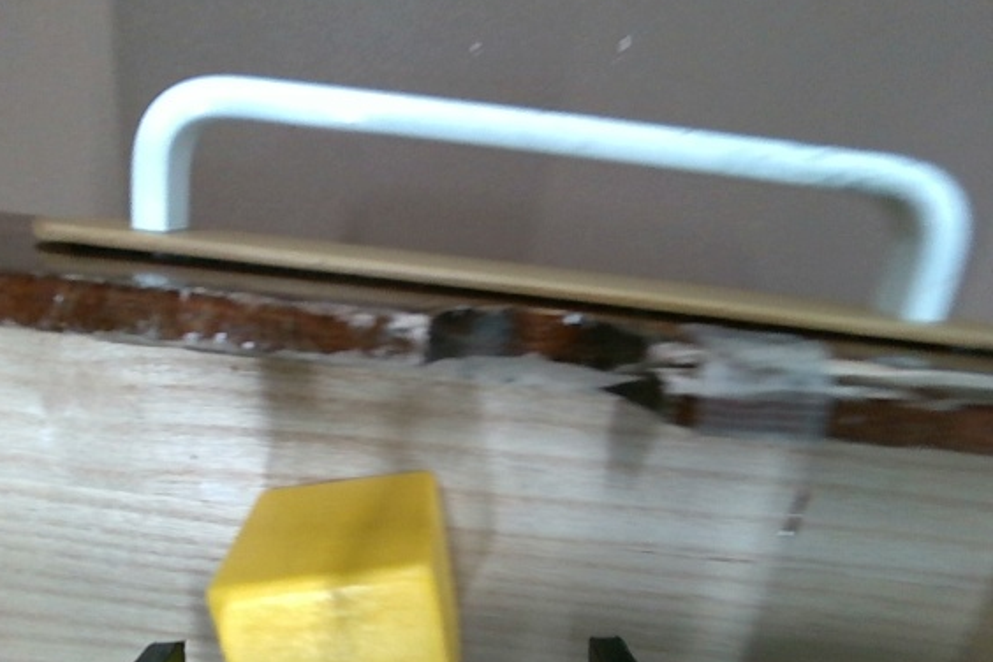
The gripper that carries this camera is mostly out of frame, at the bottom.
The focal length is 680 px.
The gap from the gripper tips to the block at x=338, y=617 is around 27 mm.
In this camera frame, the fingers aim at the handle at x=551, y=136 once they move up.
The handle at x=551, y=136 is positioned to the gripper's right.
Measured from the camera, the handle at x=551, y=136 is 129 mm away.
